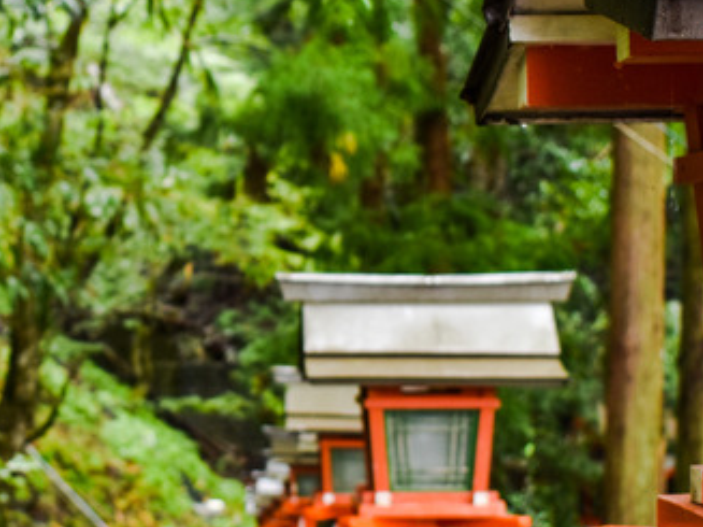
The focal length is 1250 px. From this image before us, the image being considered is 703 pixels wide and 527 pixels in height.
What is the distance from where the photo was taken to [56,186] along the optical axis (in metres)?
10.2

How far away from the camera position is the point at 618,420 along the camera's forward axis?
827 cm

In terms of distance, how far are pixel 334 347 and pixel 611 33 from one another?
3729 mm

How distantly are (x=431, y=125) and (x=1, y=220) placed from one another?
16.2 feet

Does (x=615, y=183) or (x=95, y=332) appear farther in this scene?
(x=95, y=332)

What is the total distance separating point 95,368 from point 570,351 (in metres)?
15.0

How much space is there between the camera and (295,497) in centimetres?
1303

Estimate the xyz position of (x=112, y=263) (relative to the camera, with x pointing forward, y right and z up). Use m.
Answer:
(15.04, -2.92, 0.00)

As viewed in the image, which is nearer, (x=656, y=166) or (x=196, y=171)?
(x=656, y=166)

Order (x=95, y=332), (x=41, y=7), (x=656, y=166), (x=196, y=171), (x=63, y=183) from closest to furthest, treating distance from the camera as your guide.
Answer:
(x=41, y=7) → (x=656, y=166) → (x=63, y=183) → (x=196, y=171) → (x=95, y=332)

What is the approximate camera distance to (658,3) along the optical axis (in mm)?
2140

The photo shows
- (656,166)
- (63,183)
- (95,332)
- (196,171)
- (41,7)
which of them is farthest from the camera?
(95,332)

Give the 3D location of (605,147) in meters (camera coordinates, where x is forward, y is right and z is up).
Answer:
(13.30, 2.59, 1.19)

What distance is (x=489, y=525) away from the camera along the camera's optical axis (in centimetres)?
647

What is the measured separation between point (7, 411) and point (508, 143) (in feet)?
21.0

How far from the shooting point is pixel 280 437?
13.7m

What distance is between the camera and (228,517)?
24827 mm

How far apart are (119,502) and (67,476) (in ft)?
4.65

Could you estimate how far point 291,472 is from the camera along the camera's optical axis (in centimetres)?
1387

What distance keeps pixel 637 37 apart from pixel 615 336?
6094 millimetres

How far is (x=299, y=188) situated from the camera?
1289 cm

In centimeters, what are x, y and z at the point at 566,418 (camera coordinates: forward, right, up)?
(1656, 276, -202)

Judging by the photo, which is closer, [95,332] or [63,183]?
[63,183]
